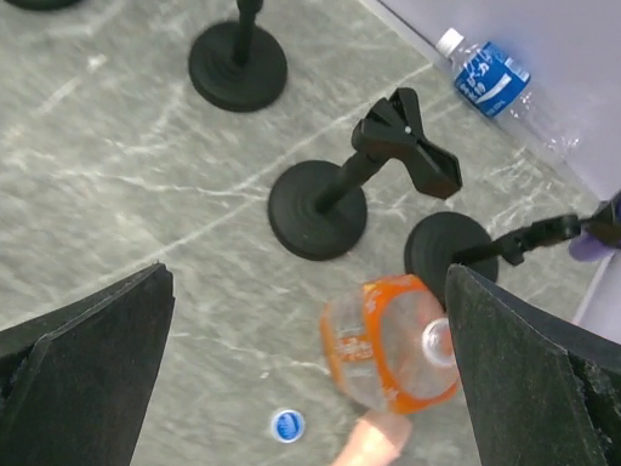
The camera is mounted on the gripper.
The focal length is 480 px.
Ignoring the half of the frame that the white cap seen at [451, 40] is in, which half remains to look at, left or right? Left
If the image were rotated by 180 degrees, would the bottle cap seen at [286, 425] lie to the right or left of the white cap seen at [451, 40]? Right
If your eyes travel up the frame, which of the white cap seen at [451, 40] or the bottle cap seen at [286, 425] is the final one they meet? The white cap
